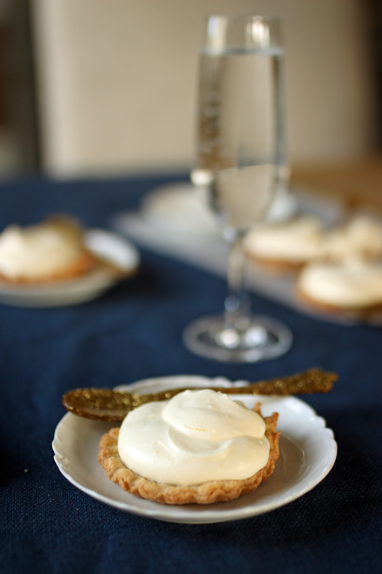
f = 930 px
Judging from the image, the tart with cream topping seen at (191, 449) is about 8.1 centimeters long.
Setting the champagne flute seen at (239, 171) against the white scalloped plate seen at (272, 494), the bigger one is the champagne flute.
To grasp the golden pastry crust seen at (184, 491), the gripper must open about 7.2 centimeters.
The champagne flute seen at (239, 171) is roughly 6.0 centimeters across.
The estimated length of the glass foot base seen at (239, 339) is 7.5 centimeters.
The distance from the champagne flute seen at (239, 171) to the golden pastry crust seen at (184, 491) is 27.0 centimeters.
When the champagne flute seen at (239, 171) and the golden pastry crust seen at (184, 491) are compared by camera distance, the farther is the champagne flute.
